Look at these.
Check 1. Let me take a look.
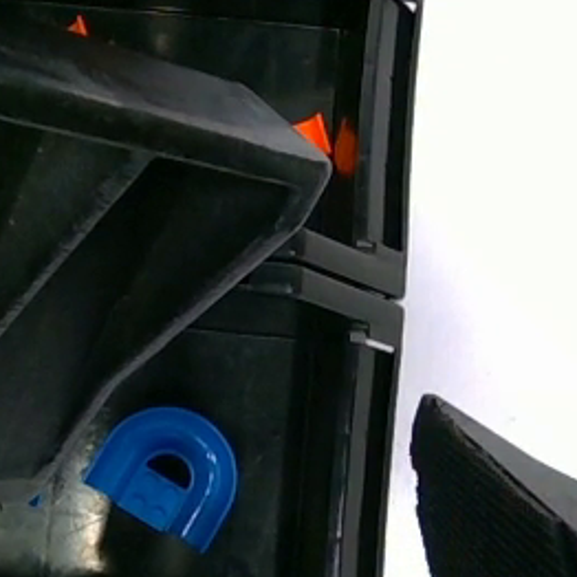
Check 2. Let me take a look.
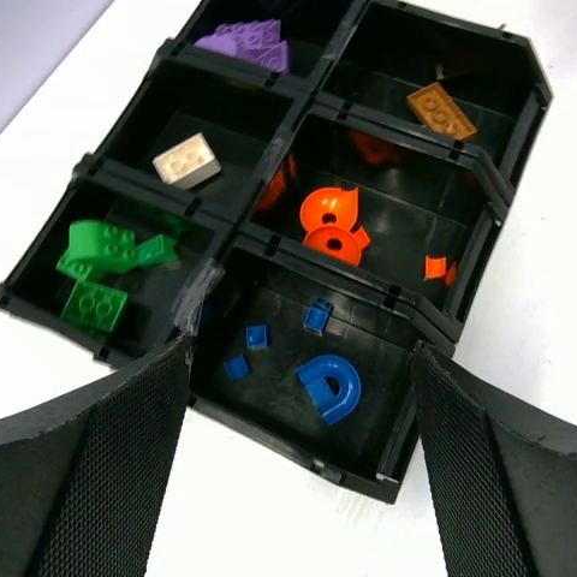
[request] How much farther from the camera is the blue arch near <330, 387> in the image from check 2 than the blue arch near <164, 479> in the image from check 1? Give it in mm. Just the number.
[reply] 71
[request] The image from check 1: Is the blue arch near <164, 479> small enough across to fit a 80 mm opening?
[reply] yes
